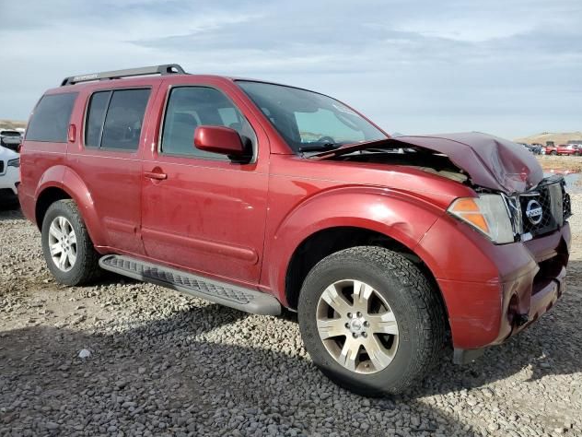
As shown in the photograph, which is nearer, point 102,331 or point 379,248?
point 379,248

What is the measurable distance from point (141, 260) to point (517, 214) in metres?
2.87

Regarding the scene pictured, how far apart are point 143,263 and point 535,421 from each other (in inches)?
117

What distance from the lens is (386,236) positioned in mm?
3023

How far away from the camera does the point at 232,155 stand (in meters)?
3.30

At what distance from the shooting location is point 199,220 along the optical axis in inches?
139

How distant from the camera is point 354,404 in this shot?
2804 mm

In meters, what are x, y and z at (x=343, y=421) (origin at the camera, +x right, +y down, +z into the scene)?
(0.28, 1.06, 2.64)

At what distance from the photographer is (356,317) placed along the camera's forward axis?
2.84 meters

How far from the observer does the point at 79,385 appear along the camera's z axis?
9.63 ft

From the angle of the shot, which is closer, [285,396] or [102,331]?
[285,396]

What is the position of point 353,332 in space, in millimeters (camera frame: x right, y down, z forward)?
(351, 643, 2860)

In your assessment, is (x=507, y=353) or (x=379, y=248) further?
(x=507, y=353)

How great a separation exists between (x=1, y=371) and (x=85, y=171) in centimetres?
187

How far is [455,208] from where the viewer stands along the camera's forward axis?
2.55m

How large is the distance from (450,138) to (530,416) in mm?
1593

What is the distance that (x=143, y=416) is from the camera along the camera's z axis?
2.62 metres

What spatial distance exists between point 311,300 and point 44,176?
3.15m

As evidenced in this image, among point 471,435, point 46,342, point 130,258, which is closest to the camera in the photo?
point 471,435

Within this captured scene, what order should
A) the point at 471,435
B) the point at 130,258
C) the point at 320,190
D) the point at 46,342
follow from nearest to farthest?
the point at 471,435, the point at 320,190, the point at 46,342, the point at 130,258

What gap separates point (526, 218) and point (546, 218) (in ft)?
1.08

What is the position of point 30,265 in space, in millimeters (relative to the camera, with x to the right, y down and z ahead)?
(-2869, 513, 5584)

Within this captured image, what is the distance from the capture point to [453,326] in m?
2.57
